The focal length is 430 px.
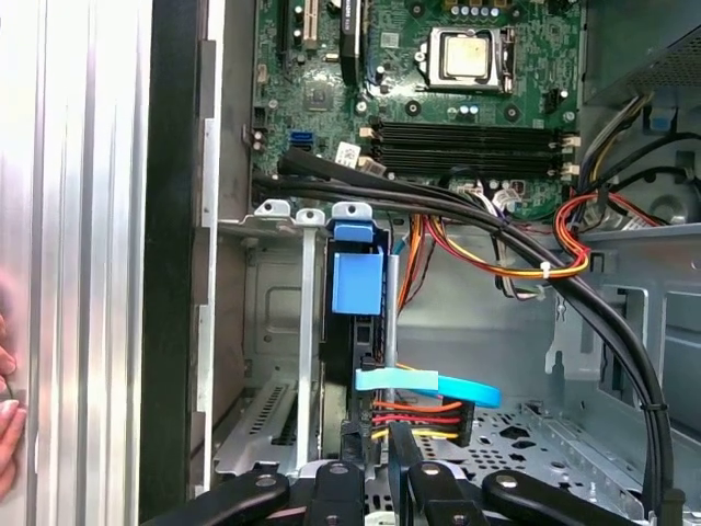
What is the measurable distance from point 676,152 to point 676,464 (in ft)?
0.78

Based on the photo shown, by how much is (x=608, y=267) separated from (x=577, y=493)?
14.2 cm

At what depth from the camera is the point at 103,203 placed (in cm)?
34.4

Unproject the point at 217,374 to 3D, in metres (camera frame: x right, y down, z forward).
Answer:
(-0.079, 0.063, 0.256)

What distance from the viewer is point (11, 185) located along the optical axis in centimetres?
34.3

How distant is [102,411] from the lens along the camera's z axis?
348mm

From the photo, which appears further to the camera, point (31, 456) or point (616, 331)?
point (31, 456)

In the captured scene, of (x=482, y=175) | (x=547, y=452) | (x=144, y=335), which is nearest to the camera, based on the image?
(x=144, y=335)

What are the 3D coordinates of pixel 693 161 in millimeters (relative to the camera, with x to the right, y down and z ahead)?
(268, -83, 334)

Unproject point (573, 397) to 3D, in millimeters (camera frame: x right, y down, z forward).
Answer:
(166, 97, 321)

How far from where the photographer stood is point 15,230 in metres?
0.34

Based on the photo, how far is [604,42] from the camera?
31.3 centimetres

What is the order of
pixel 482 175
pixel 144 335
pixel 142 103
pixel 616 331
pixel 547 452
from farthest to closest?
pixel 142 103
pixel 482 175
pixel 547 452
pixel 616 331
pixel 144 335

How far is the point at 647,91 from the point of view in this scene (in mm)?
307

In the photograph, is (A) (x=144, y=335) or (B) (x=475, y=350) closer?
(A) (x=144, y=335)

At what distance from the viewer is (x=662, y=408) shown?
208 millimetres

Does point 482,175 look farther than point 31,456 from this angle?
No

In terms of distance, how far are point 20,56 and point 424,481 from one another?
0.43 m

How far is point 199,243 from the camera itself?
175 mm

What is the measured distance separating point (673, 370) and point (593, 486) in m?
0.11

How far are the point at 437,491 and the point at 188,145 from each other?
14.8 centimetres

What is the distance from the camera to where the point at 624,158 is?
1.091 feet

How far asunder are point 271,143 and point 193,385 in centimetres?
20.5
